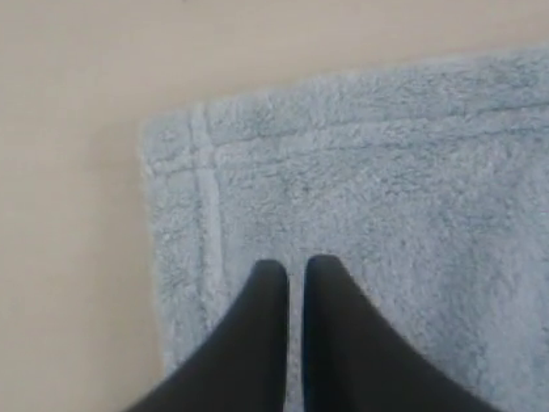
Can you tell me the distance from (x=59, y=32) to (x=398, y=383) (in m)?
0.186

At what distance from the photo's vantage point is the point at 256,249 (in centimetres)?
18.4

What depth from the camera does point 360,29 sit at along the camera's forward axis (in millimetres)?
193

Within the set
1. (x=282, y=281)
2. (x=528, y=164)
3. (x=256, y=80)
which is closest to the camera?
(x=282, y=281)

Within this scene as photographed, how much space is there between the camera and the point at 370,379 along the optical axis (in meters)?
0.076

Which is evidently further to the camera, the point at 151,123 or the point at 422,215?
the point at 151,123

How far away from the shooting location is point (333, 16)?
0.195m

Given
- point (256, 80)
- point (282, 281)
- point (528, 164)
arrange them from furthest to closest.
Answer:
point (256, 80) > point (528, 164) > point (282, 281)

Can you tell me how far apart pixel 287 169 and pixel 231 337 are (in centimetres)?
10.5

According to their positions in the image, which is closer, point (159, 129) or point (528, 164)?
point (528, 164)

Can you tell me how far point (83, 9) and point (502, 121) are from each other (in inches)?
5.56

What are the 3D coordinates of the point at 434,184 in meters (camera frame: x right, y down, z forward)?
(0.044, -0.006, 0.176)

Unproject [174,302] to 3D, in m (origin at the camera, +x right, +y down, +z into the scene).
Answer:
(-0.029, 0.028, 0.193)

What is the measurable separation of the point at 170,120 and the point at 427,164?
0.080 metres

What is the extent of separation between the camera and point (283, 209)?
0.186 meters

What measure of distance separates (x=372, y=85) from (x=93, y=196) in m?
0.093

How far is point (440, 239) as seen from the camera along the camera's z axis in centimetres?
17.3

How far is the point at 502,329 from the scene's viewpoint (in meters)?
0.163

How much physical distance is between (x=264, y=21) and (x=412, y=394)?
15.2cm

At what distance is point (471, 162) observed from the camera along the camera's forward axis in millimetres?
175

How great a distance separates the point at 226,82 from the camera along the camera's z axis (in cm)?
20.0

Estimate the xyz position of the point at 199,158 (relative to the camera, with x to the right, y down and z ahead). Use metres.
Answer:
(-0.023, -0.015, 0.196)

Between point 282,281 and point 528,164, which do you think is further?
point 528,164
